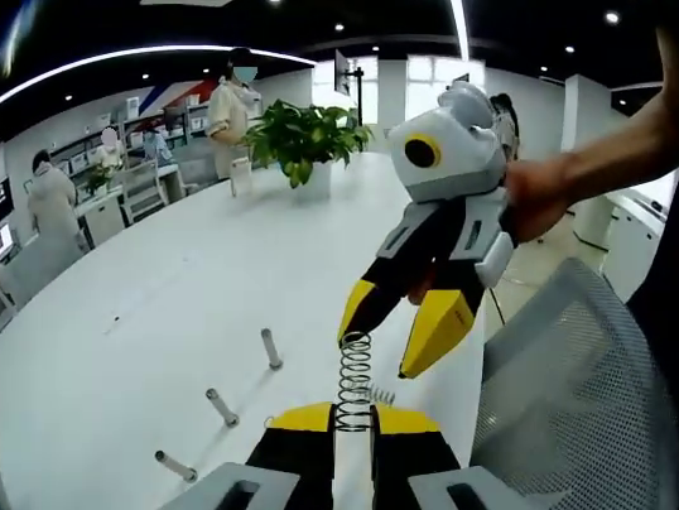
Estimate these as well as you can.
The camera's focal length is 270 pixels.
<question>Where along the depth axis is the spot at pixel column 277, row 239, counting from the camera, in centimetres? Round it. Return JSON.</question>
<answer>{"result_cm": 60}</answer>
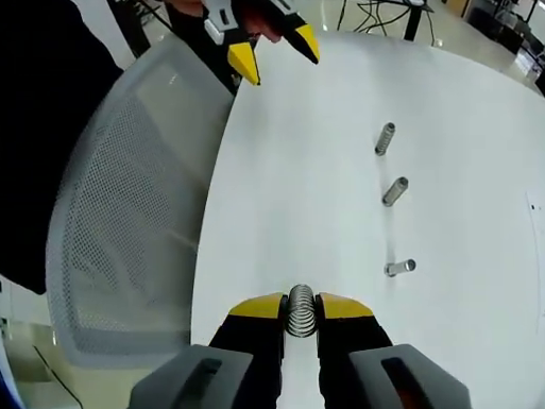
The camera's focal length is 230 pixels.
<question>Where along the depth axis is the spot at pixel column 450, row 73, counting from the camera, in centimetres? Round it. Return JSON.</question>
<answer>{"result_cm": 34}</answer>
